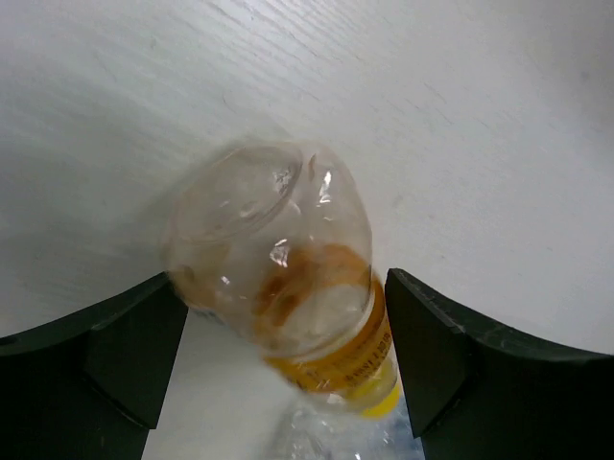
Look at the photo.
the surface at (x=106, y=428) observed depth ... 9 cm
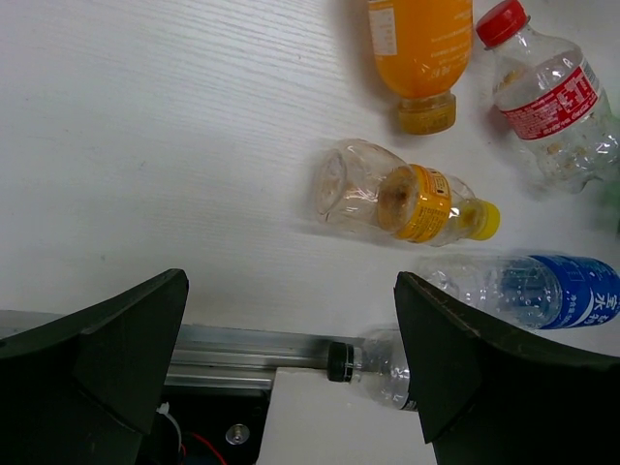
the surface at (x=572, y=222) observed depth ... 36 cm
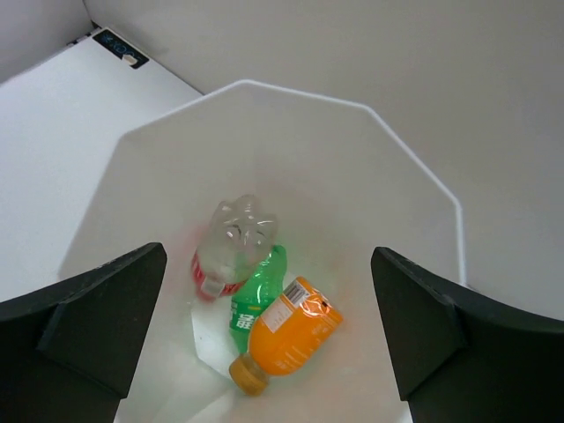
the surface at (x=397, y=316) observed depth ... 12 cm
